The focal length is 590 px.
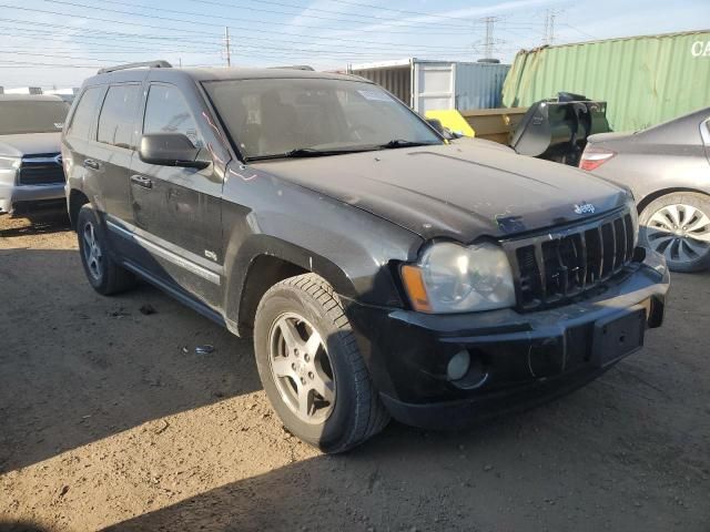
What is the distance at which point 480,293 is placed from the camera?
2.33m

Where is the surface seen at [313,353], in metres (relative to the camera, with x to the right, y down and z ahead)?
(-0.19, 0.40, 2.72)

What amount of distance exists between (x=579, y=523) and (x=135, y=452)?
2033 millimetres

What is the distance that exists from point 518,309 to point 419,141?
1818 millimetres

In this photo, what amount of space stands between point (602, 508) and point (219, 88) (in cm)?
294

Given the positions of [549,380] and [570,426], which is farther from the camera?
[570,426]

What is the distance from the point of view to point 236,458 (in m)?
2.80

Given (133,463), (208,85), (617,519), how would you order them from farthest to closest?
(208,85) > (133,463) > (617,519)

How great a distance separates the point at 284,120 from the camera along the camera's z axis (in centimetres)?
348

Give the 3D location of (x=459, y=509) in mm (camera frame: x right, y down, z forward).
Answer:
(431, 1001, 2408)

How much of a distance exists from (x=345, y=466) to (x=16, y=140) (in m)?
7.70

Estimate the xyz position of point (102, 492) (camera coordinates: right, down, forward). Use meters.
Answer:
(-1.11, 0.99, 2.57)

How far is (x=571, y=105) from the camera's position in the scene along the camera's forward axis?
879cm

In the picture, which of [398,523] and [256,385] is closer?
[398,523]

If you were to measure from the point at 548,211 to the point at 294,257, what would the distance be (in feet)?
3.75

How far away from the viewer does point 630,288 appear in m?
2.71

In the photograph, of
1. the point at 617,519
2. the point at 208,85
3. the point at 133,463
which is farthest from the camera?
the point at 208,85

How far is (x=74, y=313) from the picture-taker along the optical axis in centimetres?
479

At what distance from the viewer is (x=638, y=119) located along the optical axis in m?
10.7

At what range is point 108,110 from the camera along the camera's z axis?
454 centimetres

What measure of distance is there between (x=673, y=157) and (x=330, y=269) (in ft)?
13.8

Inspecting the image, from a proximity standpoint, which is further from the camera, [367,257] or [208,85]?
[208,85]

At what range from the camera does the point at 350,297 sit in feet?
7.95
